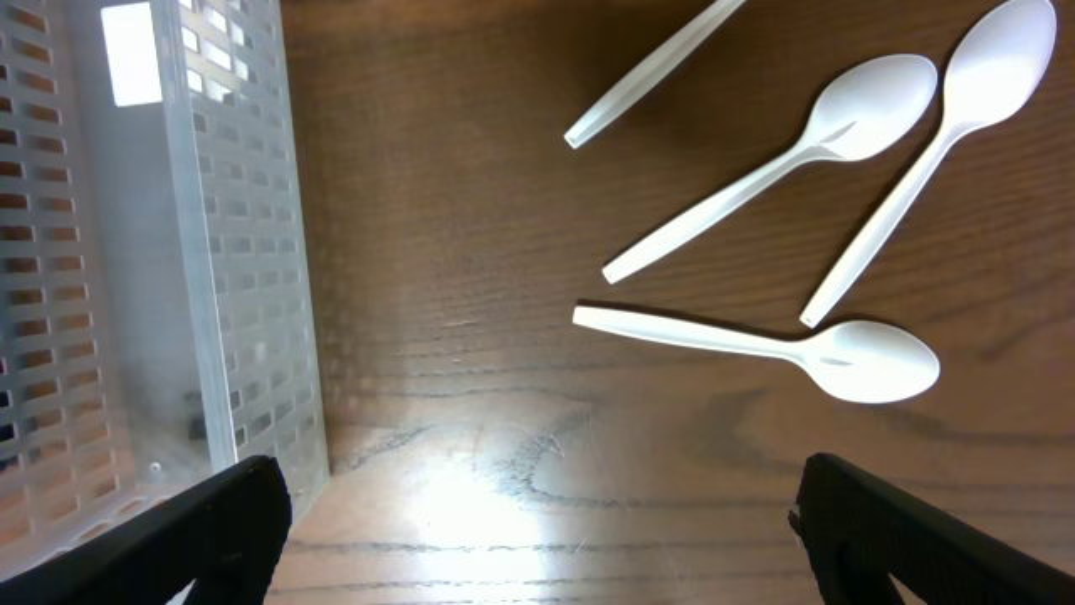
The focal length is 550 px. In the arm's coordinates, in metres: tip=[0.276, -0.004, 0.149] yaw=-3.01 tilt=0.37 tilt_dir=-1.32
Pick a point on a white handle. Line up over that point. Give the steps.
White handle: at (655, 328)
Spot straight below the gripper: (549, 353)
Gap right in the image: about 0.048 m
Gap up in the image: about 0.013 m
Image right, in the arm's axes = (cos(yaw), sin(yaw)) = (cos(-3.01), sin(-3.01)) = (-0.991, -0.131)
Image up, in the arm's axes = (-sin(yaw), cos(yaw)) = (0.131, -0.991)
Move = gap right * image right + gap up * image up = 0.048 * (-0.991, -0.131) + 0.013 * (0.131, -0.991) = (-0.046, -0.019) m
Goal = tip + move = (0.276, -0.004) + (-0.046, -0.019) = (0.230, -0.023) m
Distance to move = sqrt((-0.046)^2 + (-0.019)^2) = 0.050 m
Already lined up (within 0.02 m)? 0.050 >= 0.02, so no
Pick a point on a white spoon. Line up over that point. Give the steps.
White spoon: at (867, 362)
Spot straight below the gripper: (549, 353)
Gap right in the image: about 0.143 m
Gap up in the image: about -0.001 m
Image right, in the arm's axes = (cos(yaw), sin(yaw)) = (cos(-3.01), sin(-3.01)) = (-0.991, -0.131)
Image up, in the arm's axes = (-sin(yaw), cos(yaw)) = (0.131, -0.991)
Move = gap right * image right + gap up * image up = 0.143 * (-0.991, -0.131) + (-0.001) * (0.131, -0.991) = (-0.142, -0.018) m
Goal = tip + move = (0.276, -0.004) + (-0.142, -0.018) = (0.134, -0.022) m
Distance to move = sqrt((-0.142)^2 + (-0.018)^2) = 0.143 m
Already lined up (within 0.02 m)? 0.143 >= 0.02, so no
